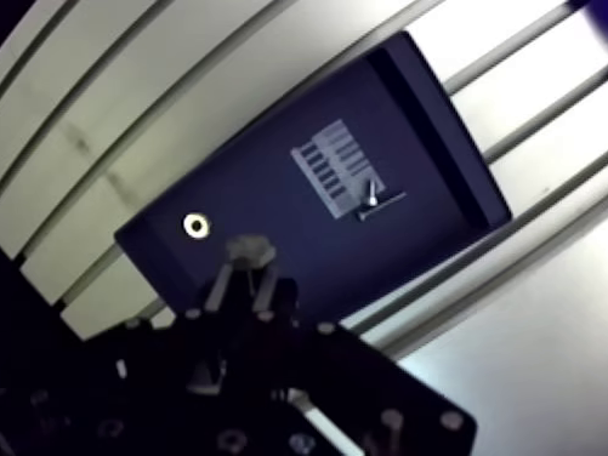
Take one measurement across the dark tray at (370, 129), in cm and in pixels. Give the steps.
True size ≈ 12.8 cm
Opposite edges: (255, 124), (367, 303)
Size in the image = sqrt((367 - 255)^2 + (303 - 124)^2) = 211 px
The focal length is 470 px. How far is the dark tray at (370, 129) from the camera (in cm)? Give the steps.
Distance = focal length * true size / size in the image = 470 * 12.8 / 211 = 28.5 cm
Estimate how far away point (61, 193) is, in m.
0.285
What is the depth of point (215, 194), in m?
0.280
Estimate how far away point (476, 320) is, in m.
0.308
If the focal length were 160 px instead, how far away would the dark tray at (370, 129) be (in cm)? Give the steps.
Distance = focal length * true size / size in the image = 160 * 12.8 / 211 = 9.7 cm
